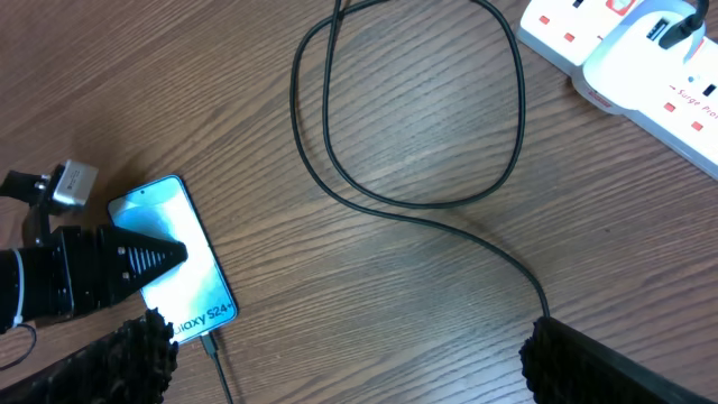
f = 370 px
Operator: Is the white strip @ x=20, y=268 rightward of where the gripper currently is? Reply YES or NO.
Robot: NO.
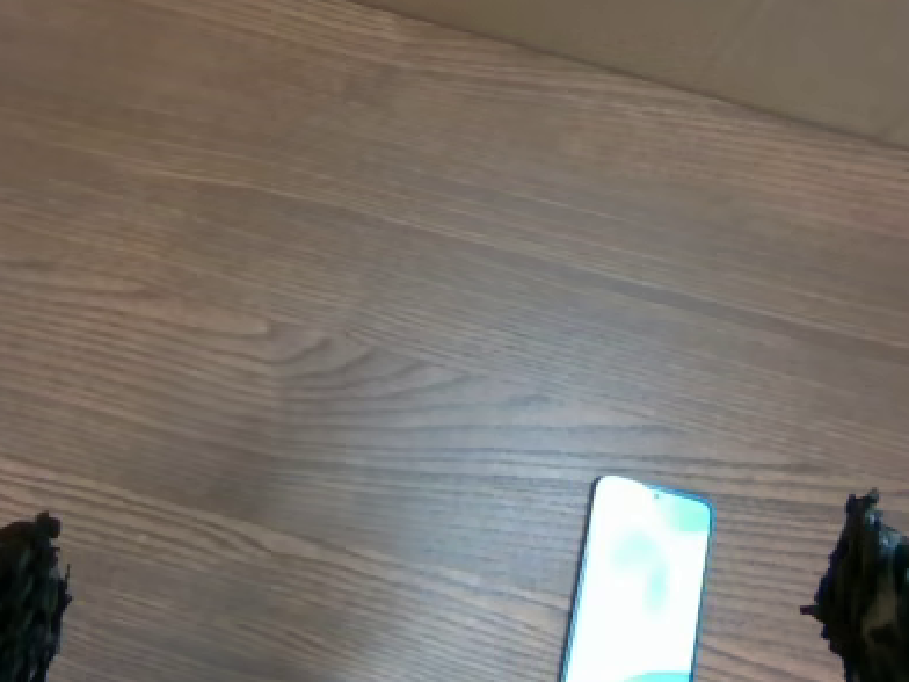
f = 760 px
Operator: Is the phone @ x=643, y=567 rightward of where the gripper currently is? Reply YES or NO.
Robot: YES.
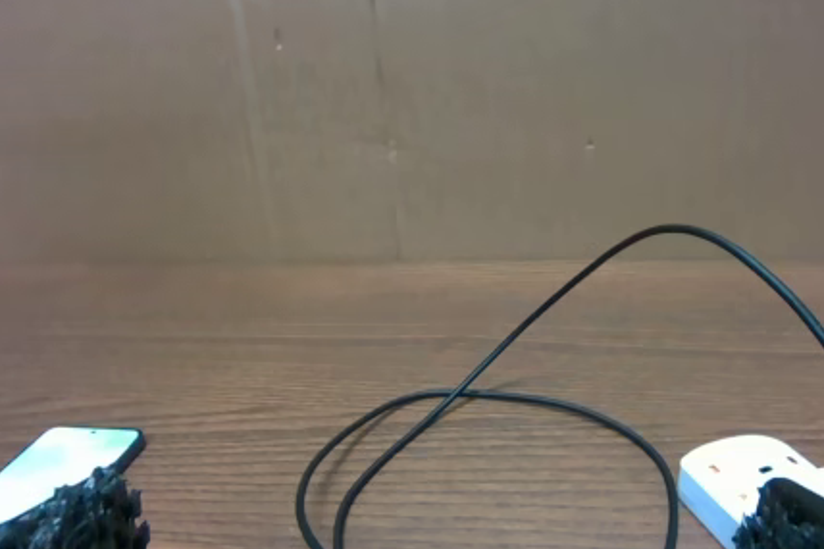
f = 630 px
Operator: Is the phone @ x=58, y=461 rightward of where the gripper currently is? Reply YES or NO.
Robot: NO.
